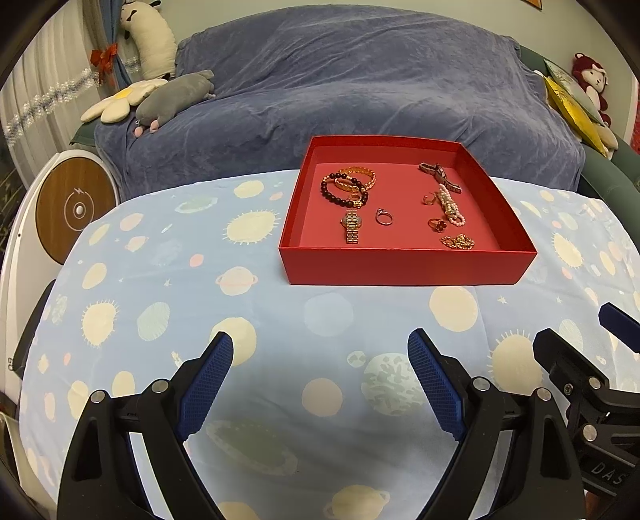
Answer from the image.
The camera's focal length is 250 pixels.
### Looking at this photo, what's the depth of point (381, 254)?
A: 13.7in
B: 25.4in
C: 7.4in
C

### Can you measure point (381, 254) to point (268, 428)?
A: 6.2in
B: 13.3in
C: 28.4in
A

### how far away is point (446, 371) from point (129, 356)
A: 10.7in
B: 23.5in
A

